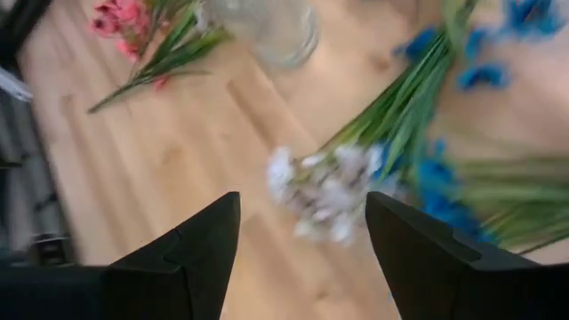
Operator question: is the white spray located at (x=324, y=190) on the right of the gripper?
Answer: Yes
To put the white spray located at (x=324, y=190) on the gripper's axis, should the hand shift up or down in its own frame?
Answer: Down
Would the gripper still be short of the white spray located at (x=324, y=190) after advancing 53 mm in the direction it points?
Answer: Yes
